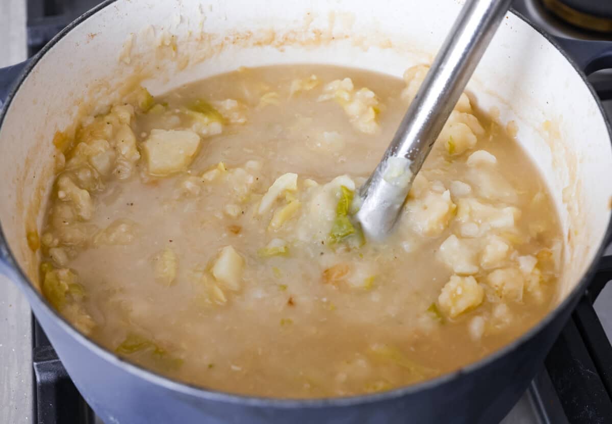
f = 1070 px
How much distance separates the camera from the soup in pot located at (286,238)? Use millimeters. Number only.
496
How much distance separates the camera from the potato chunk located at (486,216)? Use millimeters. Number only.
506
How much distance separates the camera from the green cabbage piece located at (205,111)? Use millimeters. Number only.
558
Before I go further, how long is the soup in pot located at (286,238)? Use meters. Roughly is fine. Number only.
0.24
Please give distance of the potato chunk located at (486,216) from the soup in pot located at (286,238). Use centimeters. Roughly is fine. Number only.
10
